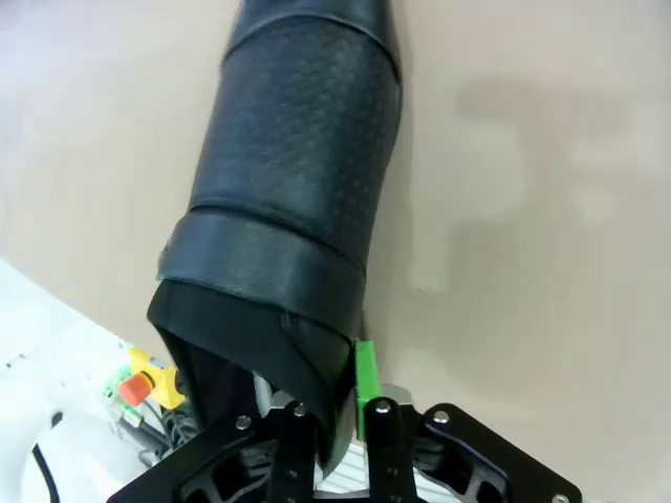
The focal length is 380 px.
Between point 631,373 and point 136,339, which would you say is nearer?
point 631,373

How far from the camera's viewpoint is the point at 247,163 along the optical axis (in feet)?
0.36

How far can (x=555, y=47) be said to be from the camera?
0.12 m

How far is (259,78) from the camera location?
11.8cm

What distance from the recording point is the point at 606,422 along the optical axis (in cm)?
17.1

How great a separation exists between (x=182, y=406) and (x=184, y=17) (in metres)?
0.53

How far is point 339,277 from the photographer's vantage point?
4.43 inches

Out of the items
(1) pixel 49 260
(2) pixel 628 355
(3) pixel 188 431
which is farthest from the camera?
(3) pixel 188 431

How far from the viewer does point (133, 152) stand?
0.23 m

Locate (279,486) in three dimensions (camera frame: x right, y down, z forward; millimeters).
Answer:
(-12, 50, 73)

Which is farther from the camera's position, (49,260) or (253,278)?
(49,260)

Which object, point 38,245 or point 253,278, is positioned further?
point 38,245

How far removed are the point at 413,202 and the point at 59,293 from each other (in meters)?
0.38

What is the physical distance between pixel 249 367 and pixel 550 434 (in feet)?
0.64

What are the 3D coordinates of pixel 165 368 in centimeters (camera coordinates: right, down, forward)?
(-21.9, 14.2, 45.1)

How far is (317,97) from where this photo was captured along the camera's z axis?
11.3 centimetres

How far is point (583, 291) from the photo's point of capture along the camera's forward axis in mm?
156

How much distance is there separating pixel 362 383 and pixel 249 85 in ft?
0.34

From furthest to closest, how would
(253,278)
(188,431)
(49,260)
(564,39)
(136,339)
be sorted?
(188,431) > (49,260) > (136,339) > (564,39) > (253,278)

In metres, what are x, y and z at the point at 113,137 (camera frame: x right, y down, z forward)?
(-0.156, -0.086, 0.230)

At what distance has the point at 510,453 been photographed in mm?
80

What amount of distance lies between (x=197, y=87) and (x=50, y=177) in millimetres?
202

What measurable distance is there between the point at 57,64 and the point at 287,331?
1.038 feet
